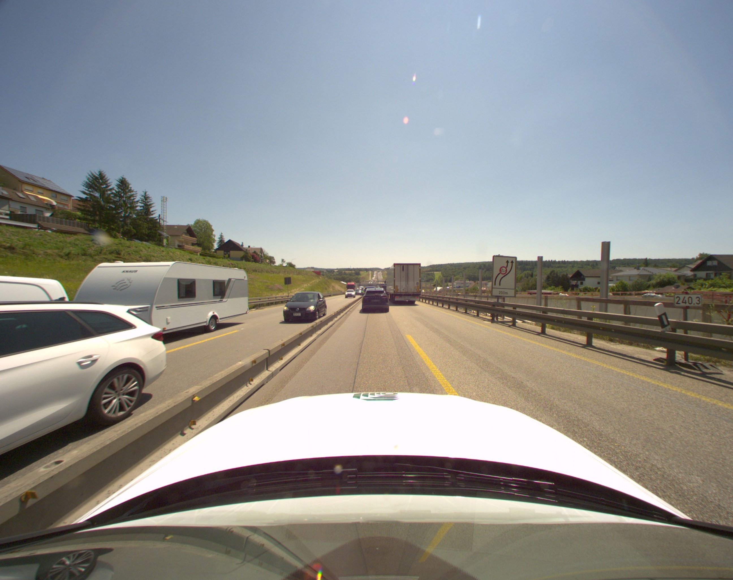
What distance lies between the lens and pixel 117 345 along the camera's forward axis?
10.6 ft

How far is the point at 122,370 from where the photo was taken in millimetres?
3268

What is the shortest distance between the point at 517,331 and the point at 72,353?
35.3 feet

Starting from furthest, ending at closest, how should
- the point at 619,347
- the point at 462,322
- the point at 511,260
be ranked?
the point at 511,260 → the point at 462,322 → the point at 619,347

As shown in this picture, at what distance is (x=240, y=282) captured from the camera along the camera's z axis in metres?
12.7

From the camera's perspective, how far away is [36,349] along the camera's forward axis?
93.4 inches

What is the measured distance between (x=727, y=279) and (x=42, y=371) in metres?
93.9

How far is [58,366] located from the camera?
8.54ft

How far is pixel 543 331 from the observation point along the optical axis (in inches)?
372

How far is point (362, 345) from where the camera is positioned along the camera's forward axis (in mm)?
7456

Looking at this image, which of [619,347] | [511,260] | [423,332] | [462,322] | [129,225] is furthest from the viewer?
[129,225]

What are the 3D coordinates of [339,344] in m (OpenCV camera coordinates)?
(-0.88, 1.54, 7.59)

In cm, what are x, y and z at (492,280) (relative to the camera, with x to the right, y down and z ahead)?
(598, -39, 1353)

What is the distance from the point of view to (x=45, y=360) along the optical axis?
2.51m

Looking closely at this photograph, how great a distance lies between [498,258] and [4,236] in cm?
5311

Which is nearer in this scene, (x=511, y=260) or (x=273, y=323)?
(x=273, y=323)

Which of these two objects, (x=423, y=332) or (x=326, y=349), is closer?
(x=326, y=349)

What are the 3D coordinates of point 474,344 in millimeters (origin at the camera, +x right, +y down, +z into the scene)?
(2789, 1502, 7449)

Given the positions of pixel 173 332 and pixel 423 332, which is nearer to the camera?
pixel 173 332

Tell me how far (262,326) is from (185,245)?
84327 mm

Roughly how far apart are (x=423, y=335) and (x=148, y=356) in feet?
23.2

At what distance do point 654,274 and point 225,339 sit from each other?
360ft

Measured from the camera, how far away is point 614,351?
6.54 metres
